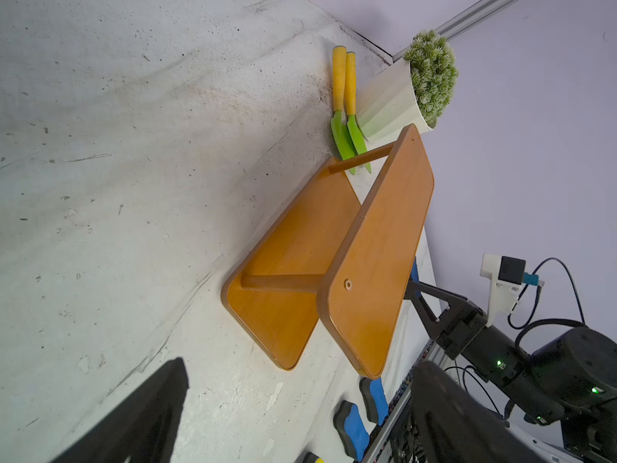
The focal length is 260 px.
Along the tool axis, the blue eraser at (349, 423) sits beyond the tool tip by 14.9 centimetres.
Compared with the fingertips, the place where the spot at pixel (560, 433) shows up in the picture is lower.
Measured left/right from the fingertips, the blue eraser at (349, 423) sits 6.5 centimetres to the right.
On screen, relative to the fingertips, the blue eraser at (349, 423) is lower.
